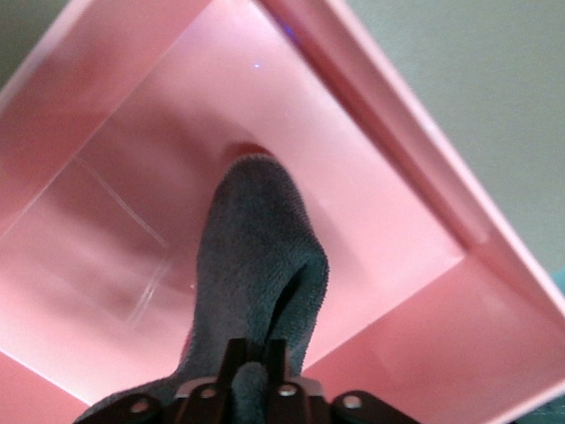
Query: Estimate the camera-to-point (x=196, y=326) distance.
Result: Around 171 millimetres
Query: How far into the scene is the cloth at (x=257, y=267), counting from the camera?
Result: Around 167 millimetres
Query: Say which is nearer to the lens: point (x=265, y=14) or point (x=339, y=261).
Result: Point (x=265, y=14)
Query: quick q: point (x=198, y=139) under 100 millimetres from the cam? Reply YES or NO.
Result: NO
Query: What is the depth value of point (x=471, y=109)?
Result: Around 230 millimetres
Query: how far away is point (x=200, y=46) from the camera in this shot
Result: Around 207 millimetres
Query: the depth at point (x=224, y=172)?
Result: Around 233 millimetres
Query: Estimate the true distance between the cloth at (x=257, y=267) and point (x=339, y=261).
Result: Around 110 millimetres
